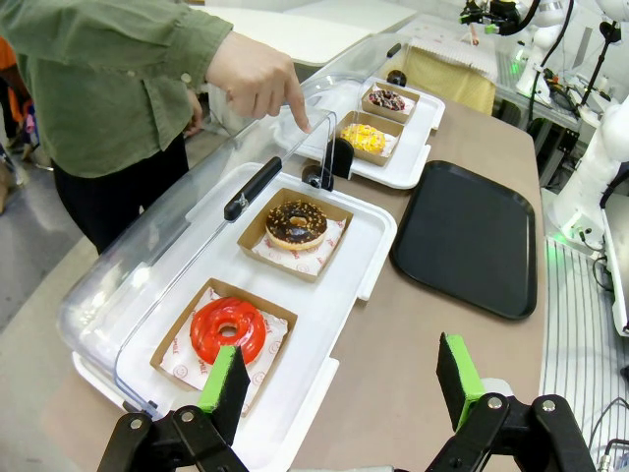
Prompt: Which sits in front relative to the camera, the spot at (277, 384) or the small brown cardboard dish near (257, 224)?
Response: the spot at (277, 384)

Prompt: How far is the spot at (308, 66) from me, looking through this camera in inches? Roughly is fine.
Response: 43 inches

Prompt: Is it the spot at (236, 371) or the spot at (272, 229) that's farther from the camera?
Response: the spot at (272, 229)

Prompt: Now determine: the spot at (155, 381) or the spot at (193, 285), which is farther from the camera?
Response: the spot at (193, 285)

